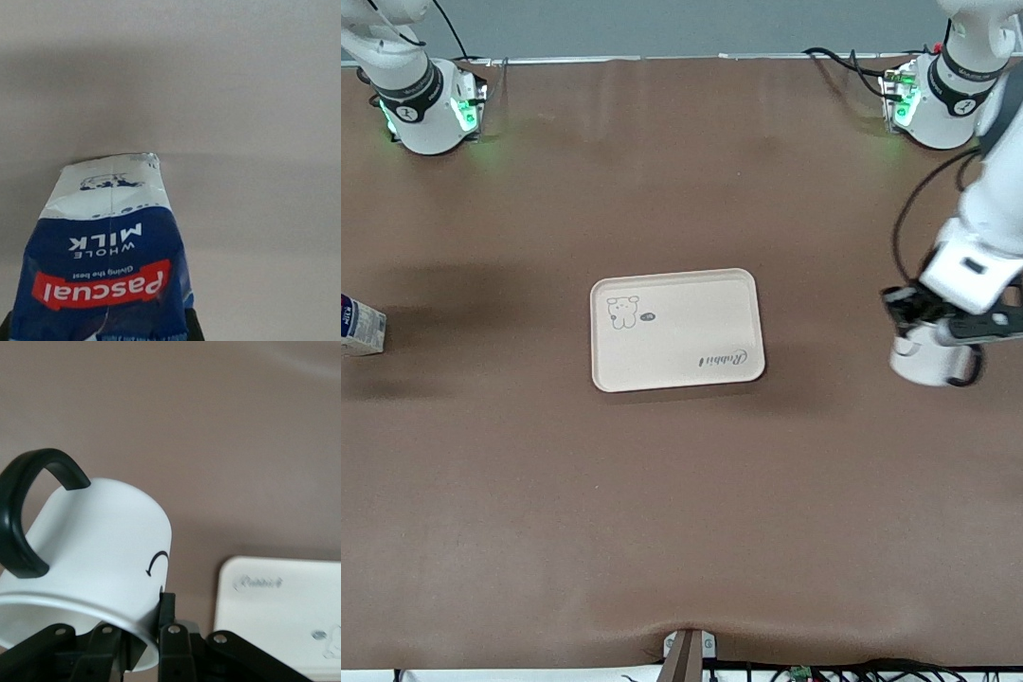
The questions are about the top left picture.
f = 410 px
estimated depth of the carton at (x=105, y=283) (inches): 6.2
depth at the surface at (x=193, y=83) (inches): 11.5
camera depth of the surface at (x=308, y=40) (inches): 11.3
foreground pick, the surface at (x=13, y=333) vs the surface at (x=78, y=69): surface at (x=13, y=333)
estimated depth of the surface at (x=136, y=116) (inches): 11.8
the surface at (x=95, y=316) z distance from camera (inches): 5.5
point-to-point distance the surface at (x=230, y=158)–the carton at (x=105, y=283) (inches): 7.1
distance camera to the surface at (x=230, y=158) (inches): 12.4
